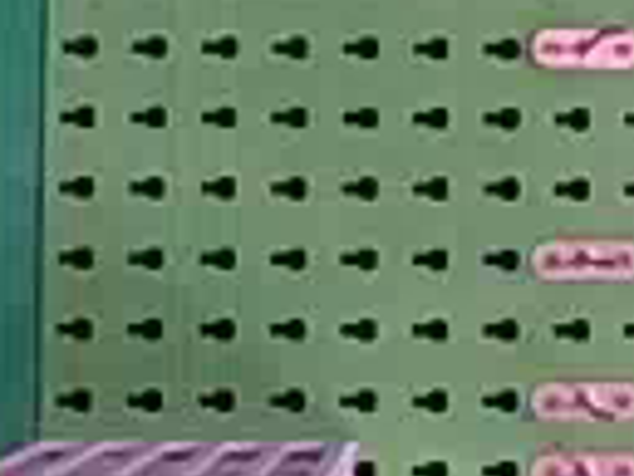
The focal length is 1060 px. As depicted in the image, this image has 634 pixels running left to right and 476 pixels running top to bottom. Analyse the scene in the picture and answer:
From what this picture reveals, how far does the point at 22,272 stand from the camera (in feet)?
2.47

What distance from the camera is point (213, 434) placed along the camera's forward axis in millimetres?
767

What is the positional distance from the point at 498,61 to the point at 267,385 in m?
0.28

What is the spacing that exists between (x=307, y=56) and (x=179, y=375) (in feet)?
0.80

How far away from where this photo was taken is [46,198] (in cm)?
78.4

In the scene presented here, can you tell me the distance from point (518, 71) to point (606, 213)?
0.12 metres

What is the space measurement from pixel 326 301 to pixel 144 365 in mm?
135

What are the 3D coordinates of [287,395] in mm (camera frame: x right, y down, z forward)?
(-18, 113, 782)

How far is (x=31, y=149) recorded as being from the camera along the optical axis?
2.517 ft

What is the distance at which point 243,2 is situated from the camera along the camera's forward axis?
768 millimetres

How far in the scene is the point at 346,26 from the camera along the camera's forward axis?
75.7 centimetres

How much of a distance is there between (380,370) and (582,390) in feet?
0.47

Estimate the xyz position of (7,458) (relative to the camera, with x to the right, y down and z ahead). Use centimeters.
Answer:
(-19.2, 14.0, 71.7)

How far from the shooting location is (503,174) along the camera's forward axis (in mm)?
739

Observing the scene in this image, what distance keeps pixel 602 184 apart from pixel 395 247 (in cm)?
15.3

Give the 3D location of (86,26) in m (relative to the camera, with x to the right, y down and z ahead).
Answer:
(-0.159, -0.150, 0.782)

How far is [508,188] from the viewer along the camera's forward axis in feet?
2.50

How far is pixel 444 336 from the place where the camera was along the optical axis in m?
0.77
